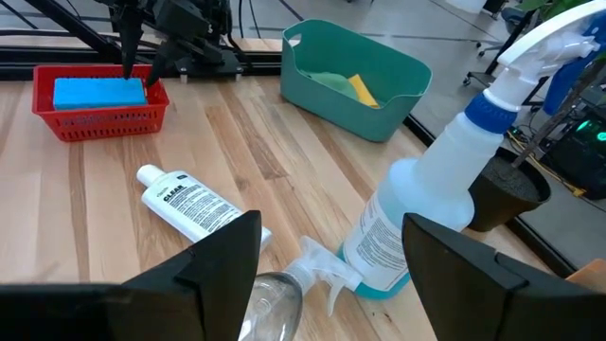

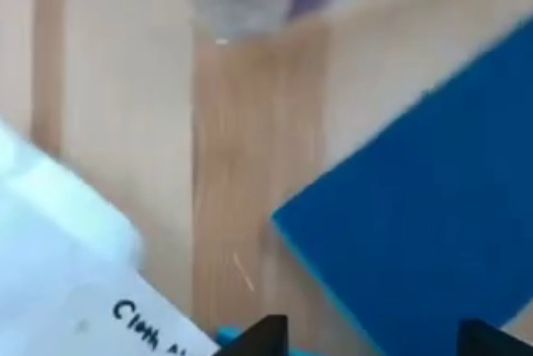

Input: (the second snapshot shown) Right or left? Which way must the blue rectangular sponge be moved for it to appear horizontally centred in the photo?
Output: left
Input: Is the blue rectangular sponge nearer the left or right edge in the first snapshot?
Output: left
